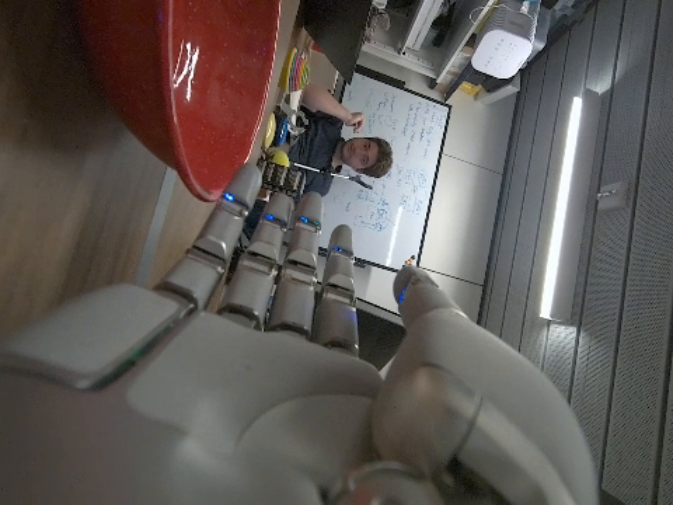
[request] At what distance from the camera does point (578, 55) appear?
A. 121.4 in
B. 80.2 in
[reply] B.
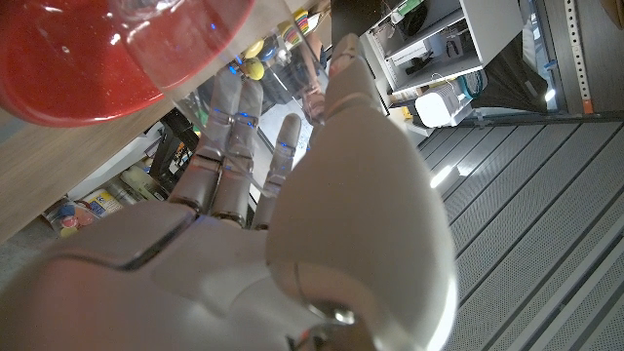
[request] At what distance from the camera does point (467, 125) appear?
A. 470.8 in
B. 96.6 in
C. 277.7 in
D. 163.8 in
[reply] B.
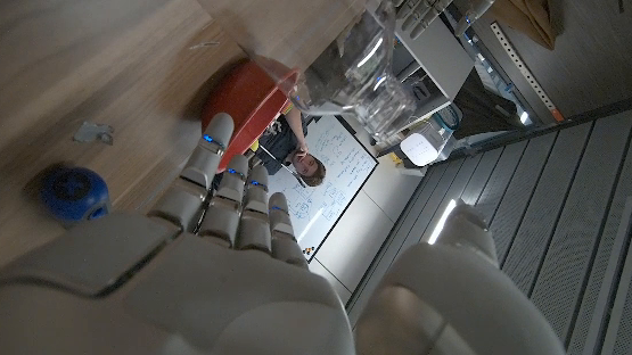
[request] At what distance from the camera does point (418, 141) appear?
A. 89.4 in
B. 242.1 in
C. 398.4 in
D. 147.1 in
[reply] A.
